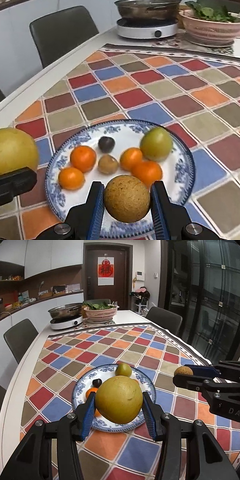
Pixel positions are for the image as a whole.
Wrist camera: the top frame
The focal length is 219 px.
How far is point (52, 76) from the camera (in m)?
0.610
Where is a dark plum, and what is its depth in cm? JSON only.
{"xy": [105, 144], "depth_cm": 34.0}
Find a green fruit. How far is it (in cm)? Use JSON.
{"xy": [156, 144], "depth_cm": 30.2}
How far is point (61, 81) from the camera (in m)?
0.575
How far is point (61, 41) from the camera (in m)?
0.895
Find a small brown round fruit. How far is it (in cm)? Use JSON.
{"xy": [126, 199], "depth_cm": 10.3}
